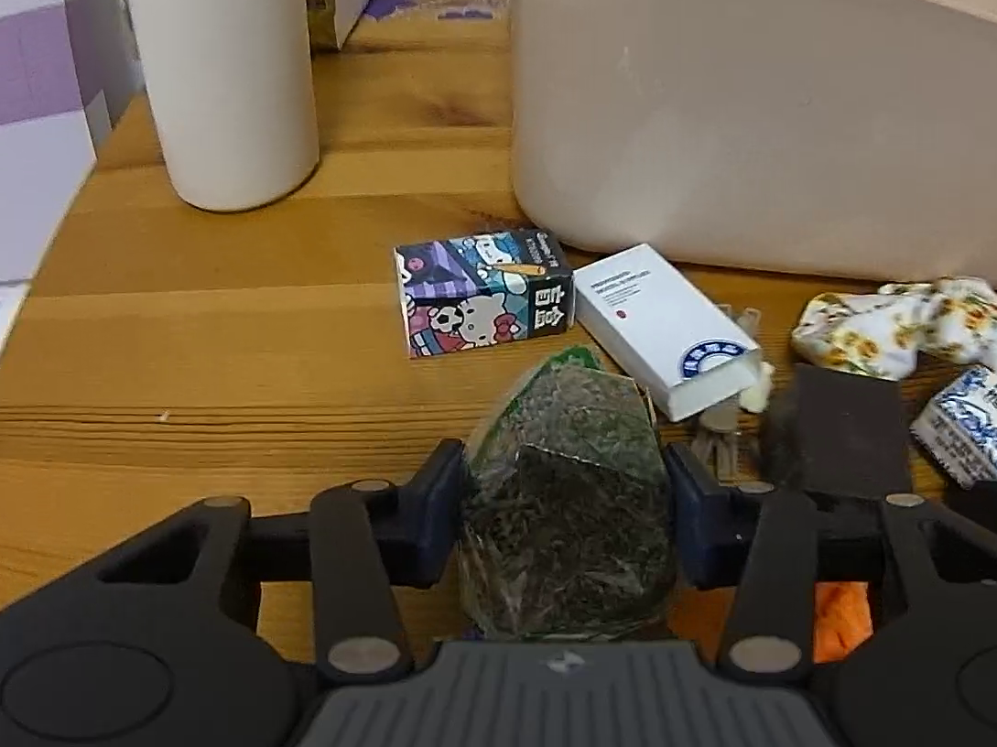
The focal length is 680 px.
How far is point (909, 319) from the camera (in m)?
0.184
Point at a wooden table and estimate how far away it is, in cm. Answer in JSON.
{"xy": [218, 355], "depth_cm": 18.6}
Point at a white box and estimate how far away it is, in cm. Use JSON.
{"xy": [662, 328], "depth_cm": 18.5}
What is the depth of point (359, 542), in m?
0.082
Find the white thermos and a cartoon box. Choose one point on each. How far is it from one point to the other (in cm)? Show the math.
White thermos: pixel (218, 26), depth ≈ 18.3 cm
Cartoon box: pixel (483, 291), depth ≈ 19.0 cm
Offset in the image plane ≈ 12.0 cm
Depth offset = 19.0 - 18.3 = 0.7 cm
Total distance = √(offset in the image plane² + depth offset²) = √(12.0² + 0.7²) = 12.0 cm
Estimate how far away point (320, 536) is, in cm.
8.3
